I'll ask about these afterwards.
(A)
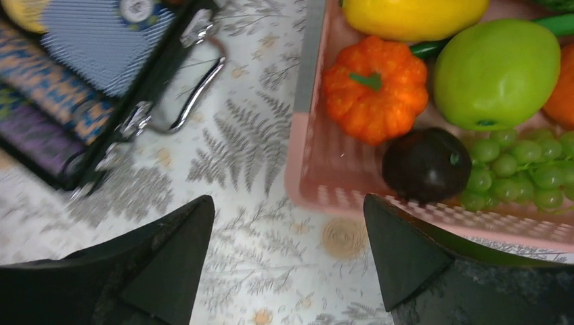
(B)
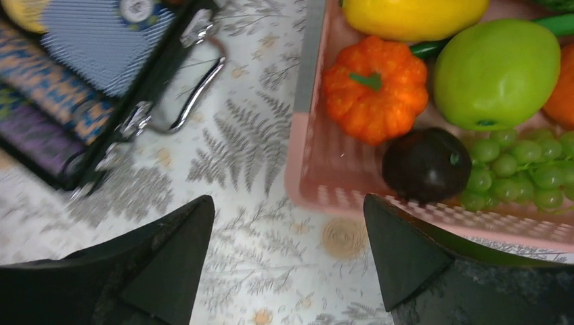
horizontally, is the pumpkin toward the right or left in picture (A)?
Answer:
Right.
